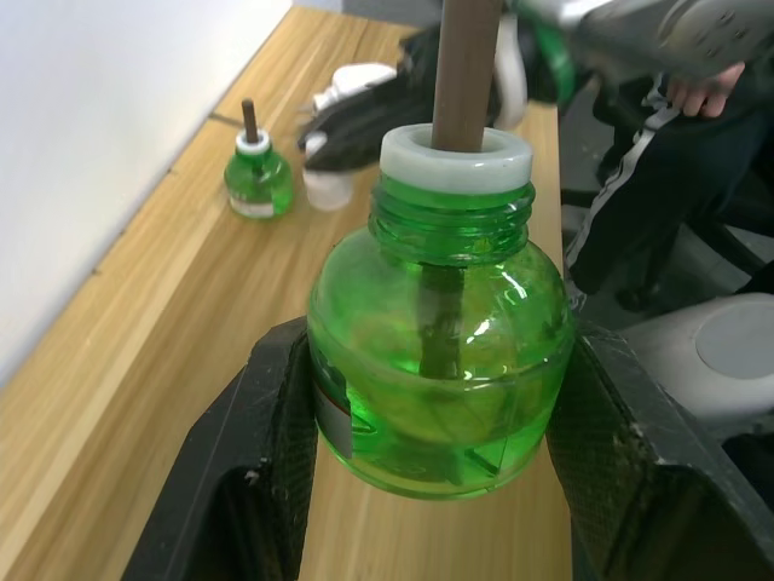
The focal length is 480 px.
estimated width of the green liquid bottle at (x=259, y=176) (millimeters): 47
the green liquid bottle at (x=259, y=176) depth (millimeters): 327
